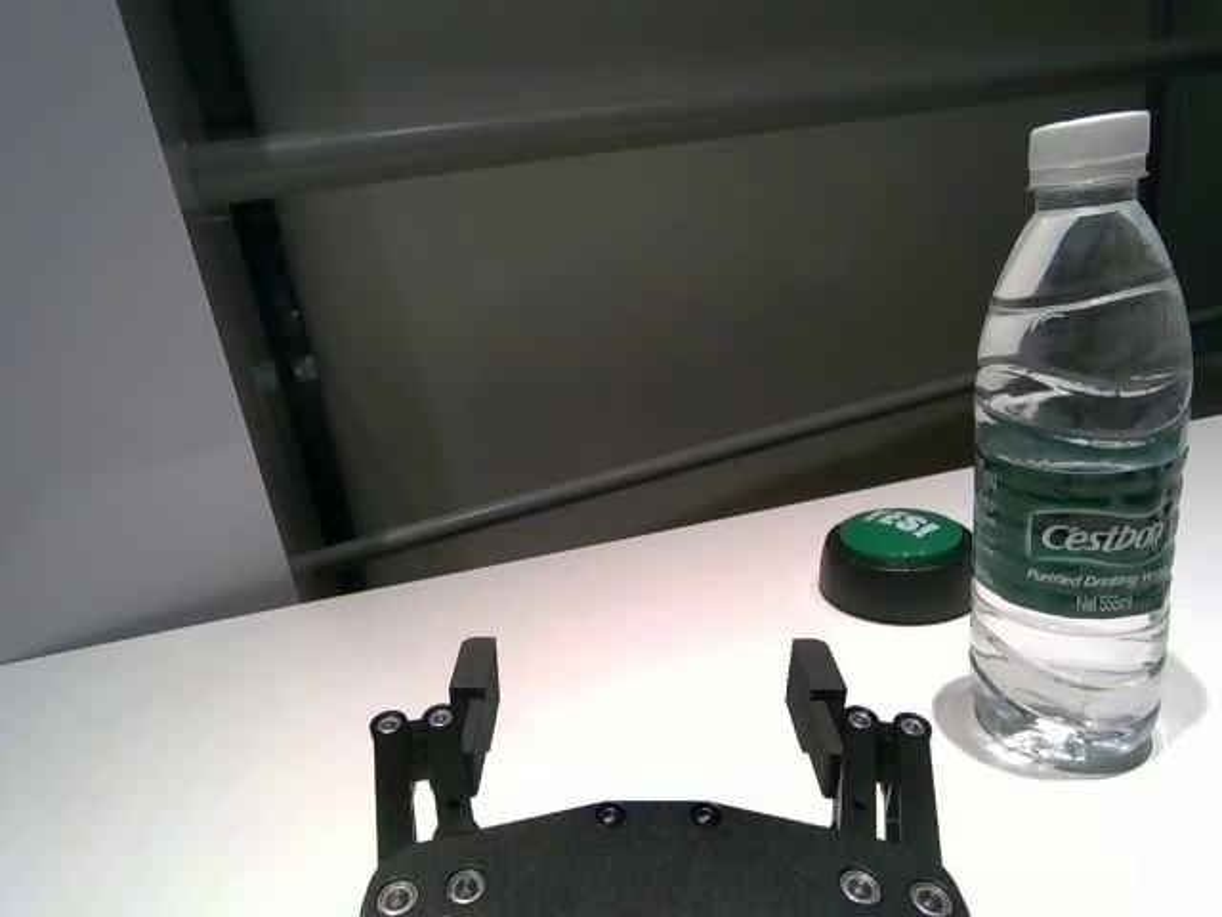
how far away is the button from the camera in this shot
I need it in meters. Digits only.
0.381

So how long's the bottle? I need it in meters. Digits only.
0.234

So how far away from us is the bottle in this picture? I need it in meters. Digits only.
0.245

